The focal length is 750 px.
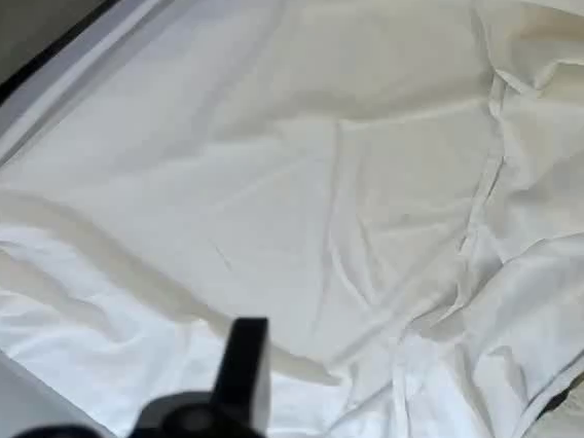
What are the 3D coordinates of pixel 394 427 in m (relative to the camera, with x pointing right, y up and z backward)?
(0.139, -0.283, -1.003)

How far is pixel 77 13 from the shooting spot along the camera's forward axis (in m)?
0.899

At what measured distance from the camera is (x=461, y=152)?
2.562ft

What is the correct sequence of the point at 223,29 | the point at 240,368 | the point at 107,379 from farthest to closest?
the point at 107,379 > the point at 223,29 > the point at 240,368

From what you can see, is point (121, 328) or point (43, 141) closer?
point (43, 141)

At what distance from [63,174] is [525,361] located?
57.6cm

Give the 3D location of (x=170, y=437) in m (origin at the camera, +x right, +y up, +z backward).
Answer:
(-0.018, -0.032, -0.110)

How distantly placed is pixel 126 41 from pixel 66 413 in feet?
3.401

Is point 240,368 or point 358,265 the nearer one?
point 240,368

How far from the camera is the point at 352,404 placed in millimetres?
985

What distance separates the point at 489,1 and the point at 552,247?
0.273 meters

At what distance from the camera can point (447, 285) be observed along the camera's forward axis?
878 millimetres

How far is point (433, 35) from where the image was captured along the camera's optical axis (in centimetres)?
70.9

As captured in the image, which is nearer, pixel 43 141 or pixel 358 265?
pixel 43 141

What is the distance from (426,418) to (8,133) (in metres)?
0.623

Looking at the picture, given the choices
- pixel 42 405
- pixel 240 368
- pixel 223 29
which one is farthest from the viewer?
pixel 42 405

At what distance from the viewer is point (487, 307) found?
2.873 ft

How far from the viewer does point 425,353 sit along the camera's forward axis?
36.31 inches

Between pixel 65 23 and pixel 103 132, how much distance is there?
0.237 m

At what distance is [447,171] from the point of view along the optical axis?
79.3cm

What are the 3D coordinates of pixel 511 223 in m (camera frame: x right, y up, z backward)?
(0.236, -0.005, -0.800)

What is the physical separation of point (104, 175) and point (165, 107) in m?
0.095

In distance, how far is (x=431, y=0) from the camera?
2.262 ft
